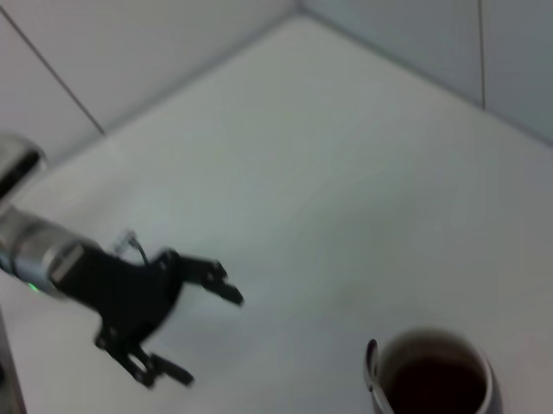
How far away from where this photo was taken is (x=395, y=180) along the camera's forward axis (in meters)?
0.563

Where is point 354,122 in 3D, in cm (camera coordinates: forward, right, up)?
(63.2, 8.7, 10.3)

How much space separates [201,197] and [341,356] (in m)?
0.267

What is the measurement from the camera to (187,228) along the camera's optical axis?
0.611 metres

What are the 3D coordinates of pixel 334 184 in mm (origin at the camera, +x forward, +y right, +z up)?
(584, 59, 27)

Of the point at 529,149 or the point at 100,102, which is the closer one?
the point at 529,149

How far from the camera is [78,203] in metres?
0.702

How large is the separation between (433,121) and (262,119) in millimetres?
218

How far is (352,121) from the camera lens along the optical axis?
2.083 ft

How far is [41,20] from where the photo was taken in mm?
665

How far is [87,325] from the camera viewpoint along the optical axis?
581 mm

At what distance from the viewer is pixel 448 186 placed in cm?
54.2

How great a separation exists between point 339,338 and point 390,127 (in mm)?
263

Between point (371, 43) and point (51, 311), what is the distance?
1.756 feet

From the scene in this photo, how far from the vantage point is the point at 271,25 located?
2.679 feet

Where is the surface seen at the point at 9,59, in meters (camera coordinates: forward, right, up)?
(0.671, -0.347, 0.190)

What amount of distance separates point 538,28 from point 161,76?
20.64 inches

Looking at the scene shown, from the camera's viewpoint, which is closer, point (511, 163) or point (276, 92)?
point (511, 163)

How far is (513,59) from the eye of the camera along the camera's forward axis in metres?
0.541

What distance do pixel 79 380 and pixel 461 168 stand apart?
0.453 metres

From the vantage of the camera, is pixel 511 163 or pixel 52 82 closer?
pixel 511 163
